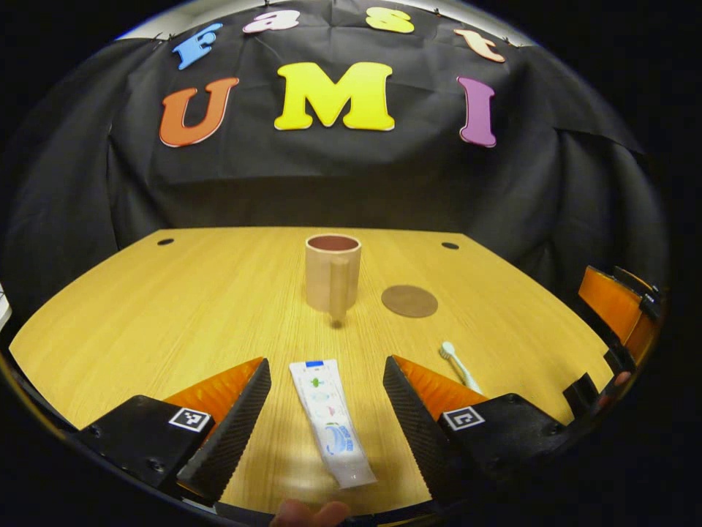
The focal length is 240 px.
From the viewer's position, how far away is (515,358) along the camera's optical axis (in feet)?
0.72

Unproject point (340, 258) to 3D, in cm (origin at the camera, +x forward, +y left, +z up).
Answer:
(25.8, 1.2, 0.7)

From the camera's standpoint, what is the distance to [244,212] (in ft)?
2.13

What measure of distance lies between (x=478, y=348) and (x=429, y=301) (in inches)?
4.59

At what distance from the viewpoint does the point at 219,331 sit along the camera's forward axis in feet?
0.78

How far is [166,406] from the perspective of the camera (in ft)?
0.18

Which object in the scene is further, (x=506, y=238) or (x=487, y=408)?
(x=506, y=238)

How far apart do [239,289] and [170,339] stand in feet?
0.48

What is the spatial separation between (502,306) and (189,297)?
1.667 ft

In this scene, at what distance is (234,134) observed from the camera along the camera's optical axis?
1.729ft

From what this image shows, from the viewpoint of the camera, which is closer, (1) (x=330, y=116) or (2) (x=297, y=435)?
(2) (x=297, y=435)

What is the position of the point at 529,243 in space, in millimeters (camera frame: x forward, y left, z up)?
(653, -637, 86)

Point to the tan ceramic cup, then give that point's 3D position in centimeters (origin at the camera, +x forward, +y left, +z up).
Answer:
(333,272), at (24.9, 1.9, -1.1)

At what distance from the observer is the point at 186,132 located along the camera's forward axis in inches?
19.01

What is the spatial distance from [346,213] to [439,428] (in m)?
0.68

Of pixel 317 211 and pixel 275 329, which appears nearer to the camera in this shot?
pixel 275 329

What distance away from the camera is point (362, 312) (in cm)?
30.6

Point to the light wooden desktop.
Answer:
(172,307)

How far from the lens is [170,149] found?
19.41 inches

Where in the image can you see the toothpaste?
[331, 423]
